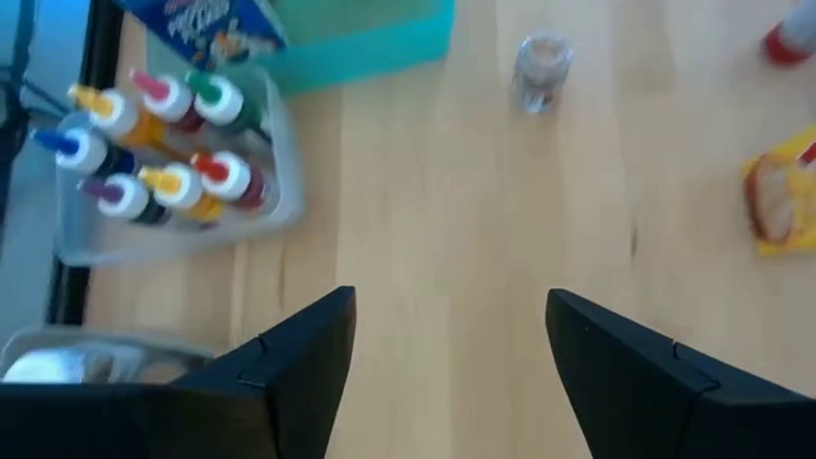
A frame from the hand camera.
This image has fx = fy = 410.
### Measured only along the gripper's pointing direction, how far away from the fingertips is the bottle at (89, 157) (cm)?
19.5 cm

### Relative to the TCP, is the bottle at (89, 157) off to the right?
no

